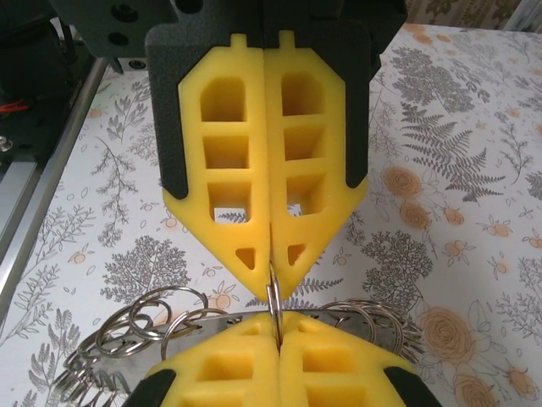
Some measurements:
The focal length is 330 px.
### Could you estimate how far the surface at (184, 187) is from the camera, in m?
0.079 m or so.

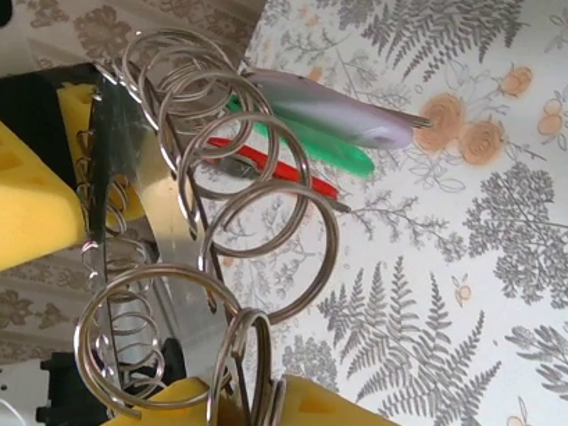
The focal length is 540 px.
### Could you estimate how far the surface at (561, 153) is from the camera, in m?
0.294 m or so.

